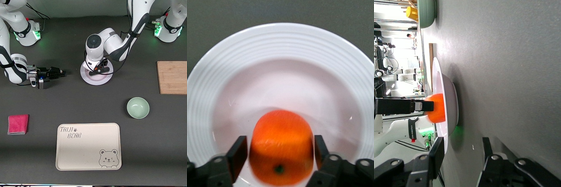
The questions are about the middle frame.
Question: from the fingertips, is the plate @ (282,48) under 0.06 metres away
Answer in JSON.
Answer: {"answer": false}

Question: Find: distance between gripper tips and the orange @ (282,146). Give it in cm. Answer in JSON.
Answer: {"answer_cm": 3.6}

